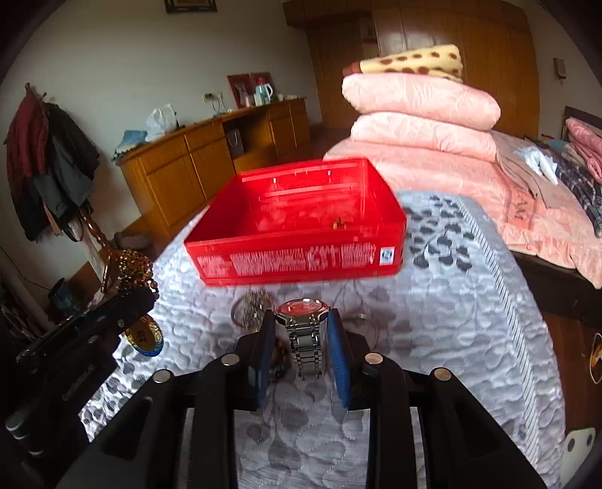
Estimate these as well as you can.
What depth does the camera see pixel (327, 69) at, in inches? Estimated at 117.1 in.
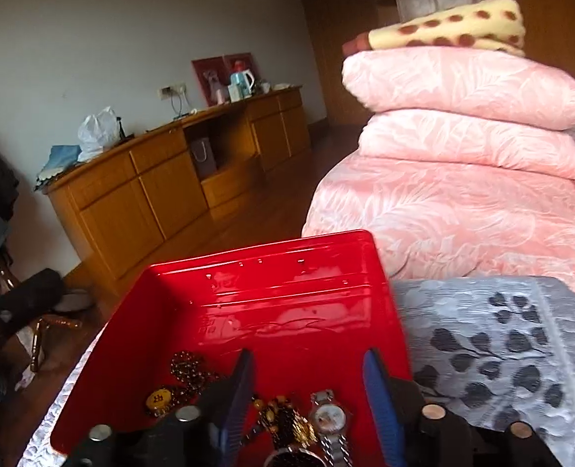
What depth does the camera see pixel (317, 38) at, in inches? Estimated at 135.9 in.
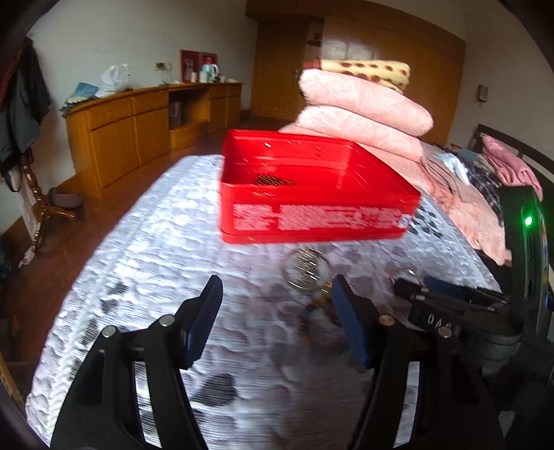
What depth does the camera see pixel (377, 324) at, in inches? Estimated at 2.9 in.
